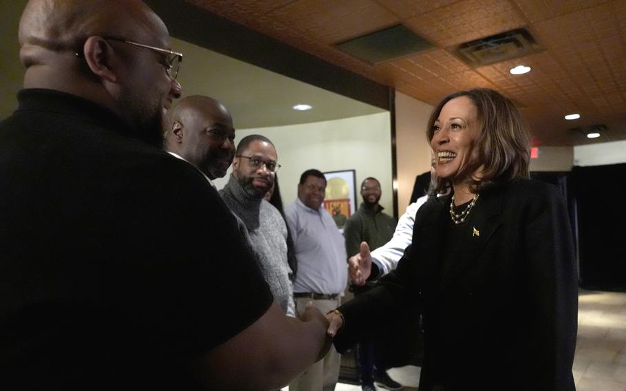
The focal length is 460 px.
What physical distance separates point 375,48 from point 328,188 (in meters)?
2.16

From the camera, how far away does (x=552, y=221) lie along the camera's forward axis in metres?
1.25

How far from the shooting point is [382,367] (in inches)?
150

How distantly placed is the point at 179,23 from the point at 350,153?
9.96 ft

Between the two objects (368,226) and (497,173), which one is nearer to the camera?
(497,173)

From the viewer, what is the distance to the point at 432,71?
449 cm

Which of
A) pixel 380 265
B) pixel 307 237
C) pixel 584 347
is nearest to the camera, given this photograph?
pixel 380 265

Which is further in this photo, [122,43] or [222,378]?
[122,43]

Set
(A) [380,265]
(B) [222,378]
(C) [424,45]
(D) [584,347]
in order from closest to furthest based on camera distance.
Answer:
(B) [222,378]
(A) [380,265]
(C) [424,45]
(D) [584,347]

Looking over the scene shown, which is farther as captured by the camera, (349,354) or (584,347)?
(584,347)

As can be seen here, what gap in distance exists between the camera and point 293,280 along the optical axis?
311cm

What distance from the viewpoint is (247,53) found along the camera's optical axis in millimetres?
3344

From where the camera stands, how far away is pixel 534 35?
3.63m

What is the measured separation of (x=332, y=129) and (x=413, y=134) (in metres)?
0.98

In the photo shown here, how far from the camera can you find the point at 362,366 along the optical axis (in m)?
3.64

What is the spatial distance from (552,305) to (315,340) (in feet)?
2.25

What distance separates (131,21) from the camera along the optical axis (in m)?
0.83

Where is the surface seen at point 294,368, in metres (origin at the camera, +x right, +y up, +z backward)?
(-0.03, -0.30, -0.79)

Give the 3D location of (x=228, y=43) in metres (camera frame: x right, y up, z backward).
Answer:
(-0.60, 1.07, -3.19)

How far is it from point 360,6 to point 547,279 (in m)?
2.38

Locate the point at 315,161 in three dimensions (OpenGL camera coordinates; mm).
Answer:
(31, 431, -5766)

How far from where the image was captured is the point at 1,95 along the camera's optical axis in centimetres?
392

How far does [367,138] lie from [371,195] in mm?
1292
